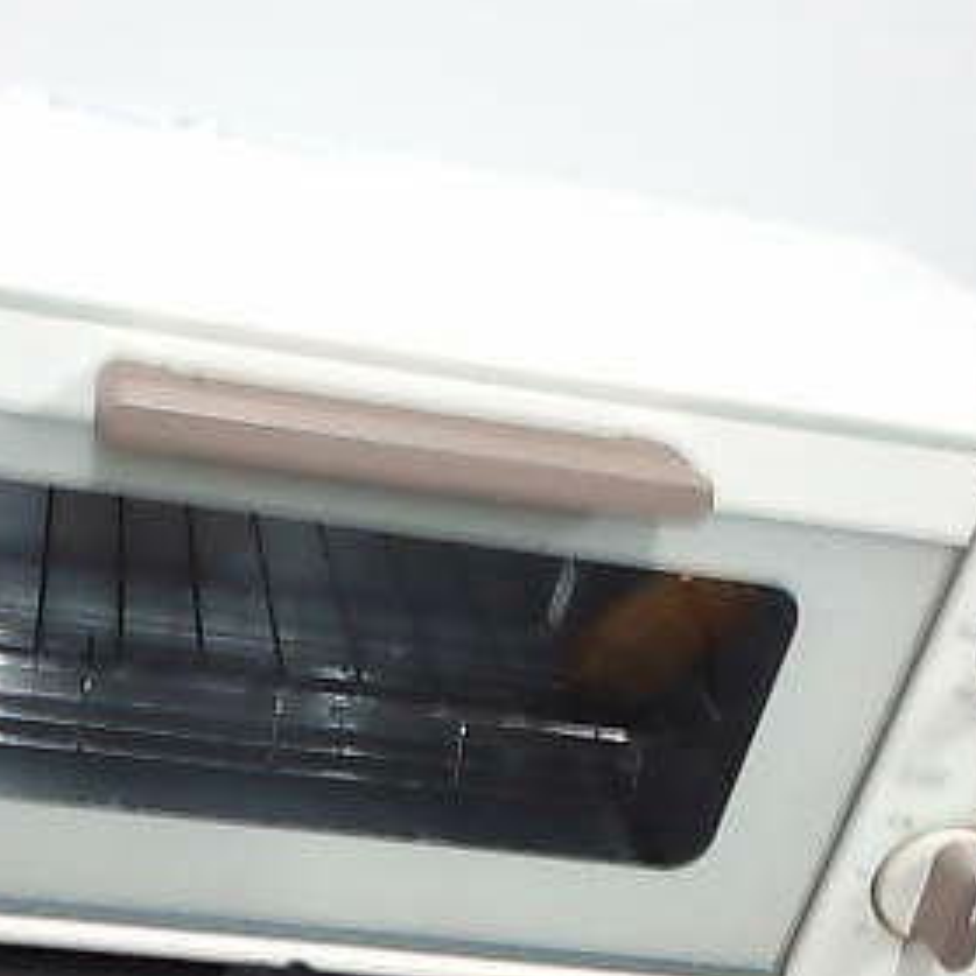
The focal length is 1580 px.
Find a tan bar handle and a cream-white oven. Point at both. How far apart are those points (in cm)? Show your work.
Tan bar handle: pixel (155, 411), depth ≈ 33.5 cm
Cream-white oven: pixel (365, 501), depth ≈ 36.5 cm
Offset in the image plane ≈ 4.9 cm
Depth offset = 36.5 − 33.5 = 3.0 cm
Total distance = √(offset in the image plane² + depth offset²) = √(4.9² + 3.0²) = 5.7 cm
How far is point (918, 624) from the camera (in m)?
0.40
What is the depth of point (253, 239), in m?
0.40
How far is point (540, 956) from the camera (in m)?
0.44
